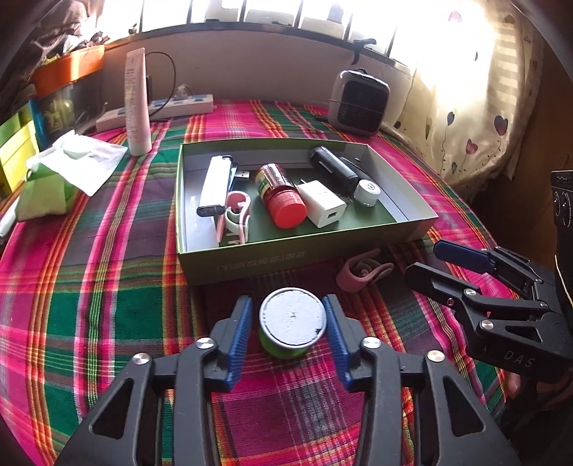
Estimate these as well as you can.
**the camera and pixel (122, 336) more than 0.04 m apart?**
Yes.

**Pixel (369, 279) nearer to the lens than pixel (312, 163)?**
Yes.

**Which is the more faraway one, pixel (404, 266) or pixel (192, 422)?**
Pixel (404, 266).

